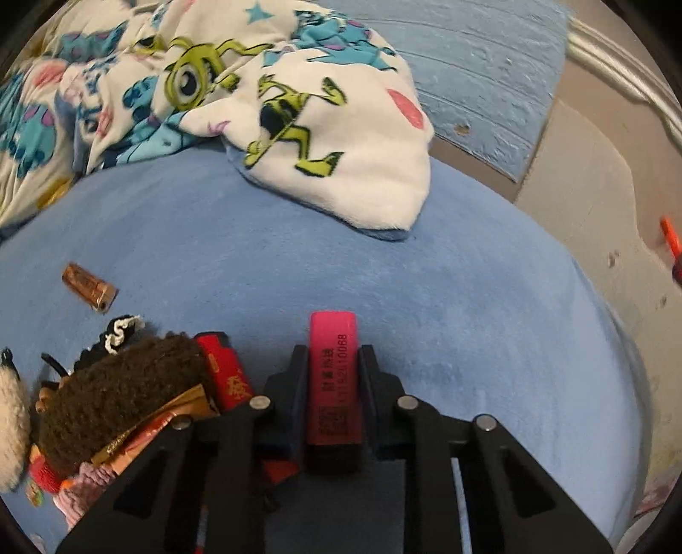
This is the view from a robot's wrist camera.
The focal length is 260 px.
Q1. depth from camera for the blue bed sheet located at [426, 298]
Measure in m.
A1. The depth is 0.155 m.

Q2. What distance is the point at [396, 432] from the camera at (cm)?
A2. Its depth is about 6.6 cm.

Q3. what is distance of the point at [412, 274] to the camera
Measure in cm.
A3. Around 16.8 cm.

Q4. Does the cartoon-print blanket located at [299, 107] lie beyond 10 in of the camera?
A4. No

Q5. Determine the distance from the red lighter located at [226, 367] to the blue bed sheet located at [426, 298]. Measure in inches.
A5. Roughly 4.7 in.

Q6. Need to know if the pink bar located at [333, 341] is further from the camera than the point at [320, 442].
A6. Yes

